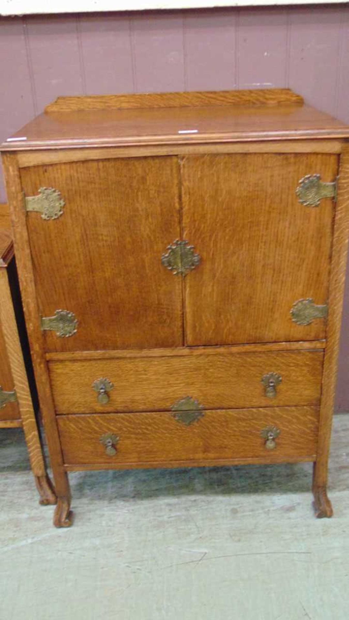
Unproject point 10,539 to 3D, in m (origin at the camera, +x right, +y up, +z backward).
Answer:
(-0.53, -0.74, -1.83)

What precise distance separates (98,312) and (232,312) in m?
0.38

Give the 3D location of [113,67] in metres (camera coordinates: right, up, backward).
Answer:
(-0.20, 0.81, -1.90)

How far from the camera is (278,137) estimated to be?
4.52 feet

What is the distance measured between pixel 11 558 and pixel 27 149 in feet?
4.04

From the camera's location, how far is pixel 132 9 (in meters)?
1.82

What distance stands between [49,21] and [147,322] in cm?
106

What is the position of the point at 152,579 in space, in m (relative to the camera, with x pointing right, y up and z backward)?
(-0.06, -0.80, -1.68)

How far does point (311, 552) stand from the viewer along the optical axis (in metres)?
1.74

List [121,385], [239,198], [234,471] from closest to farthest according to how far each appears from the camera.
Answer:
[239,198] → [121,385] → [234,471]

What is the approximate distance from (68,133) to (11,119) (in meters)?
0.62

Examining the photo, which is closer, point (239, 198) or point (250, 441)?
point (239, 198)

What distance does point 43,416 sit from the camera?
1.75 metres

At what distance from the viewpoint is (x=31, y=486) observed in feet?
6.73

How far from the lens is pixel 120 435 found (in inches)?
70.2

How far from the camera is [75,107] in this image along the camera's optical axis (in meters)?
1.91

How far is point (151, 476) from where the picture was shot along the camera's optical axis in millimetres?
2076

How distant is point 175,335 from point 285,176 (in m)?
0.53

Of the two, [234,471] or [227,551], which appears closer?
[227,551]

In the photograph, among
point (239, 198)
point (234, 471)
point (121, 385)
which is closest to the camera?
point (239, 198)

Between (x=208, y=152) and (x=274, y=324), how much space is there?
1.70ft

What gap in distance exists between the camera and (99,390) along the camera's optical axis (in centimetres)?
170
